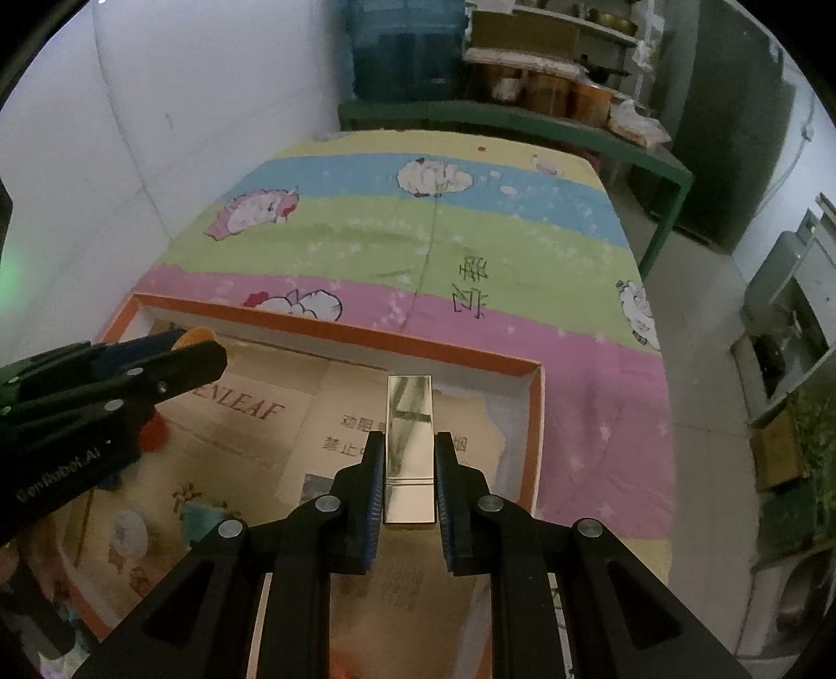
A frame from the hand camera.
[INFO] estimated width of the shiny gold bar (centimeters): 1.7
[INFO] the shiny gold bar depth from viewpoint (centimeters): 11.4
